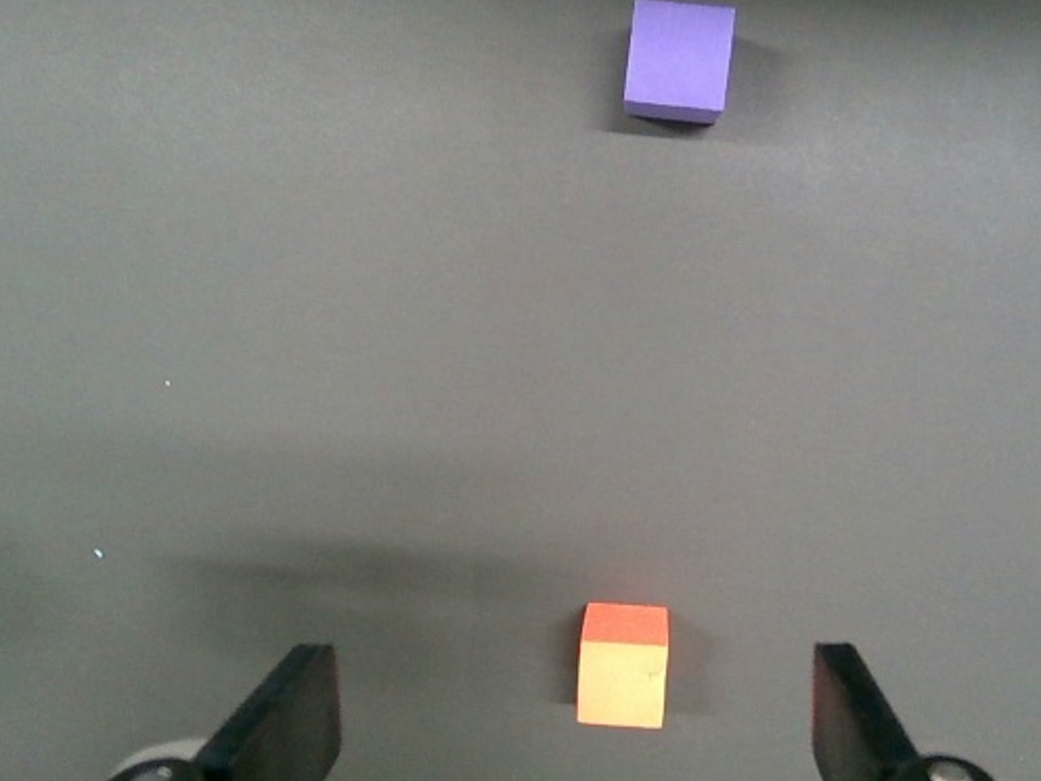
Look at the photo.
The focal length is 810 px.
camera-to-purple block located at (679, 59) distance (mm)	488
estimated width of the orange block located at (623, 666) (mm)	62
